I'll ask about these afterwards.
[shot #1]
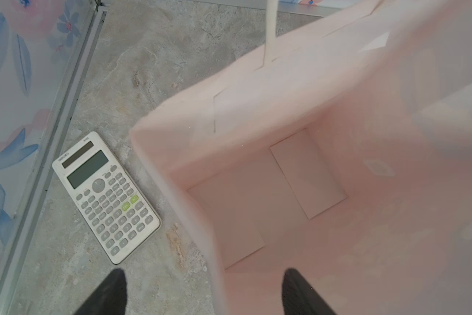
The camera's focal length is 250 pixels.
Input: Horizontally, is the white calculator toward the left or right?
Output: Left.
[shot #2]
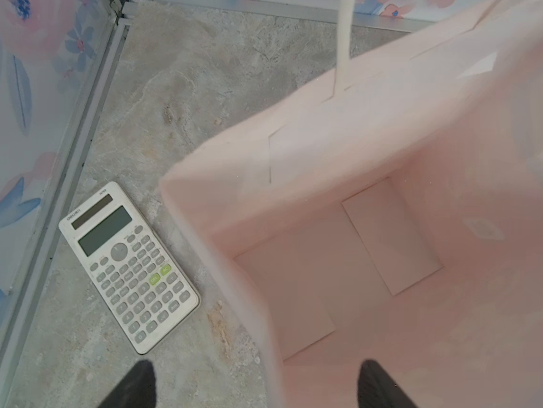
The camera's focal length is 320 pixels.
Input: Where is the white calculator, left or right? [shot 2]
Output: Left.
